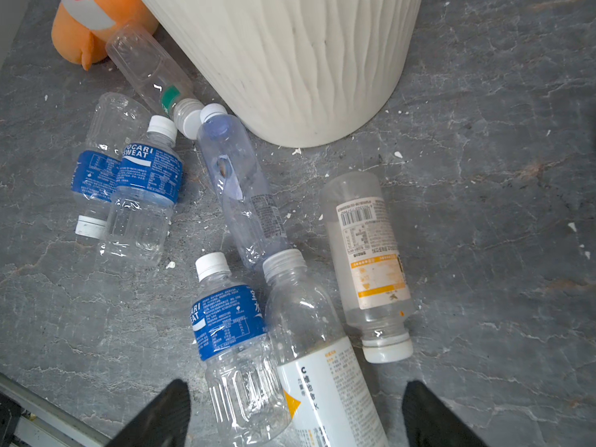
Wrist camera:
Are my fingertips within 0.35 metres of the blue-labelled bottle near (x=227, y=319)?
Yep
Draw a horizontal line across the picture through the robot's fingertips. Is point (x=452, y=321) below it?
Nope
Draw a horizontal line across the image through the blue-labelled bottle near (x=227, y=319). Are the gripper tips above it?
Nope
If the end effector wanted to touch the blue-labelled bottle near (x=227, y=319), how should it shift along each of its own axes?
0.057 metres to the left, then 0.074 metres down, then 0.116 metres forward
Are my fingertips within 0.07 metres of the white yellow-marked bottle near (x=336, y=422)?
Nope
